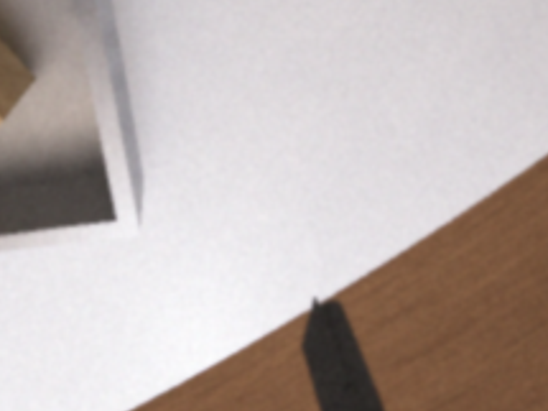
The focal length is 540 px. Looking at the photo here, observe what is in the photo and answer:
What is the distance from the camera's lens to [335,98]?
0.818 ft

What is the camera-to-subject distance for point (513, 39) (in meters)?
0.248

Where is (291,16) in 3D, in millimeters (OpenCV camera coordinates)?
(11, -81, 228)

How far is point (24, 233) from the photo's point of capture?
0.202 m

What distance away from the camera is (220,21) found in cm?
22.4

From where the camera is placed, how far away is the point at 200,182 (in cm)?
25.9

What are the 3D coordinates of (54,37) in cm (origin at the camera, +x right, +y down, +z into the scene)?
(-8.8, -7.4, 21.0)

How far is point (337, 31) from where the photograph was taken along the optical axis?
23.4cm

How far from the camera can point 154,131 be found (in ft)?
0.795

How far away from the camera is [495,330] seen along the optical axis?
1717 mm

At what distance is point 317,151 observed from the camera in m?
0.261
